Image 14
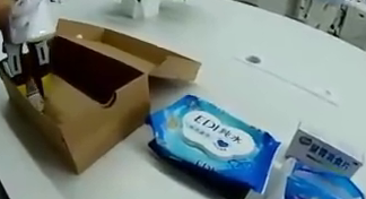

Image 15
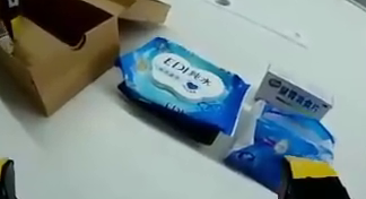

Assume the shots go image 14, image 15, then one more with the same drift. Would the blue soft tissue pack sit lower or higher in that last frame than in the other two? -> higher
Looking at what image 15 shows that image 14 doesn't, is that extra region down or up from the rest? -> down
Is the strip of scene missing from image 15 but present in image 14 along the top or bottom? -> top
